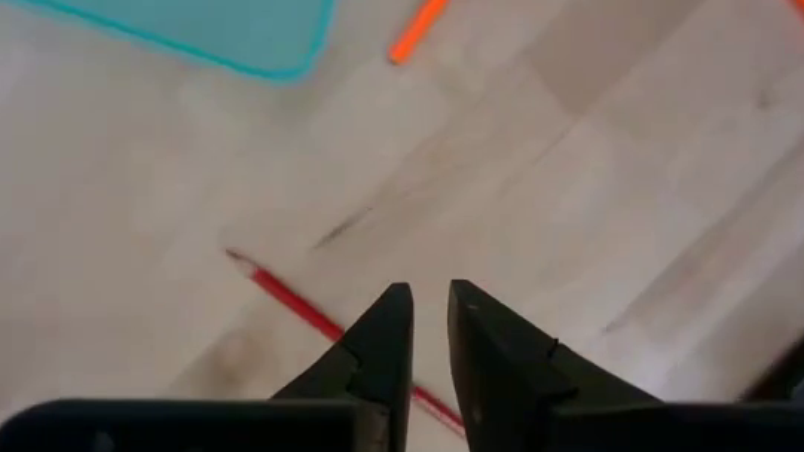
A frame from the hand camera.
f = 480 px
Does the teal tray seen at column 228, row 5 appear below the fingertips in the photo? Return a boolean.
False.

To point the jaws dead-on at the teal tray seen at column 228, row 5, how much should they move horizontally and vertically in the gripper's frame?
0.078 m left, then 0.073 m up.

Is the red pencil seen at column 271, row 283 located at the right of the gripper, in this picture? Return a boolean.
False

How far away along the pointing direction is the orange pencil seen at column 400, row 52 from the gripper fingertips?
0.150 m.

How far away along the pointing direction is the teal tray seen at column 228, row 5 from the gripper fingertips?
0.145 m.

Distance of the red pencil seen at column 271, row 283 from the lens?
0.236 m.

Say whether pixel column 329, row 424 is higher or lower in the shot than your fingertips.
Lower.

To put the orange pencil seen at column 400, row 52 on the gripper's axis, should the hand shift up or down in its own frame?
Up.

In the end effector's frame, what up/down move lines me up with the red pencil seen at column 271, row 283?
0.055 m down.

